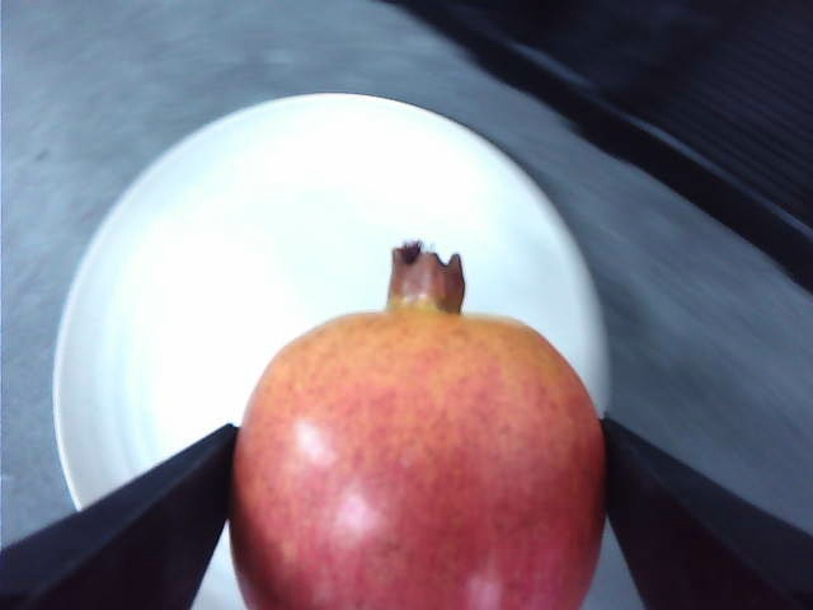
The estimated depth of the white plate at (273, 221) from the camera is 9.5 inches.
